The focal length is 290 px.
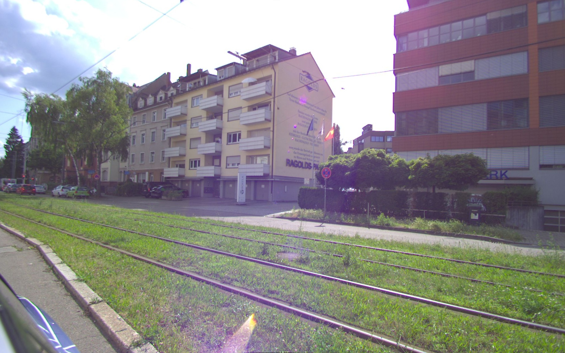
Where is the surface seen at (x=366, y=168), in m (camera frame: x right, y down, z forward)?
(5.33, -0.43, 17.65)

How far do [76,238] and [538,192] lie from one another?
101 feet

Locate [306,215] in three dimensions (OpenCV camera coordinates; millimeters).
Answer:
(1627, 2236, 16900)

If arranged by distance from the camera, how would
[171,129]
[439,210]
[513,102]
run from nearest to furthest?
[439,210], [513,102], [171,129]

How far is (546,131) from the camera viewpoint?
2517cm

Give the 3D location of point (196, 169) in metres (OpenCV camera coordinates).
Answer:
(-10.97, -0.81, 39.48)

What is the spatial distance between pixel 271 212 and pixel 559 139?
25.0 m

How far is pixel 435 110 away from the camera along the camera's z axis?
2998cm

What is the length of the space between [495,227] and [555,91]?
63.9ft

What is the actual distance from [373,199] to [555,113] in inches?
802

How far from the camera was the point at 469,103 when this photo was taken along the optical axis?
92.8ft

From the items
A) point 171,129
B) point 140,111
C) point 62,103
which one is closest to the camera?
point 62,103

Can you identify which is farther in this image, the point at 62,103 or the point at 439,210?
the point at 62,103

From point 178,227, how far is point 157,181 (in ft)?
123

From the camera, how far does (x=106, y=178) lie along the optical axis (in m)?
53.0

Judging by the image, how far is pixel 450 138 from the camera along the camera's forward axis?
28949 mm

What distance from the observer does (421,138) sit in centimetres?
3032

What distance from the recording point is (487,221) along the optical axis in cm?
1455

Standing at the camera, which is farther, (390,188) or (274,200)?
(274,200)

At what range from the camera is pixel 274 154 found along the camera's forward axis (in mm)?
30838

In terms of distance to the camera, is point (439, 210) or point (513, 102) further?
point (513, 102)

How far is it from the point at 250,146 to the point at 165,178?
17000 millimetres

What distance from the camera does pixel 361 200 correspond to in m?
18.5
